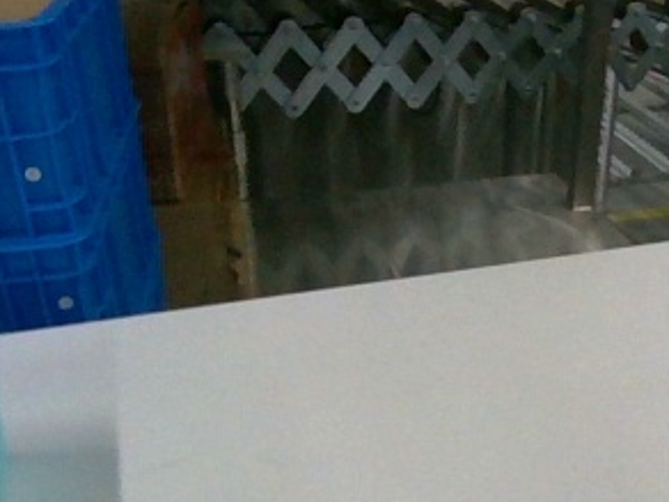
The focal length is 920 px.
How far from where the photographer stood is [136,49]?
1.141 meters

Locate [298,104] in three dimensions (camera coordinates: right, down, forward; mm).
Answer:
(-59, -255, 1699)

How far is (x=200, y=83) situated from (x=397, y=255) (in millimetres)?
485

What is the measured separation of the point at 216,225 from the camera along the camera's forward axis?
1.224 meters

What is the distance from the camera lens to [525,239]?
5.114 feet

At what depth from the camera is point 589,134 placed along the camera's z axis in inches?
61.21

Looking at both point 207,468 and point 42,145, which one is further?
point 42,145

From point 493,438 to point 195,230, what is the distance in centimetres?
71.5

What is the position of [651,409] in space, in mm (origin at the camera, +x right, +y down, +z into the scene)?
(212, 105, 591)

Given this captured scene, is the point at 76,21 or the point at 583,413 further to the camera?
the point at 76,21

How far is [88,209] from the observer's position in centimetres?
77.8

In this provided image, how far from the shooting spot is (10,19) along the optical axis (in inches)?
30.25

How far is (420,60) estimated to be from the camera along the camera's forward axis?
176.8 cm

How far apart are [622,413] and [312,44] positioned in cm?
119.3

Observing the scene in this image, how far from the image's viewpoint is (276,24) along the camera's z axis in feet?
5.442

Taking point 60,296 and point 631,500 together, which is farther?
point 60,296

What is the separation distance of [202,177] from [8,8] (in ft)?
1.576

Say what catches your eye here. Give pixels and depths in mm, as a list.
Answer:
- white table [619,395]: 607 mm
